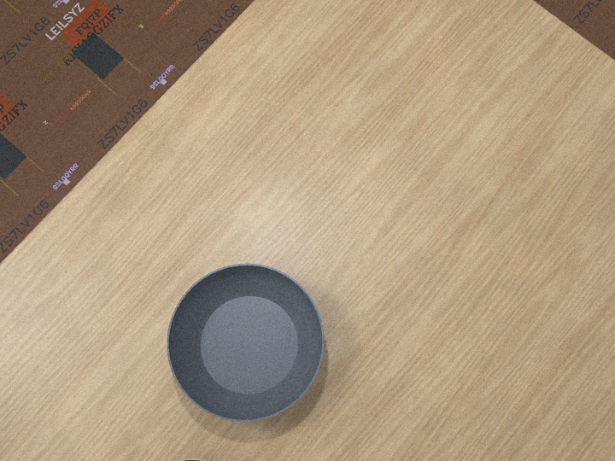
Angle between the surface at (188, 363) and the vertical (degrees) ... 38
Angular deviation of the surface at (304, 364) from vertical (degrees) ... 40
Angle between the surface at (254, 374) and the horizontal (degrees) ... 0
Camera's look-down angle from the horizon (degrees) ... 77
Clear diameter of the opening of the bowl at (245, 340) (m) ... 0.111
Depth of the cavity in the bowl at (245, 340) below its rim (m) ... 0.033
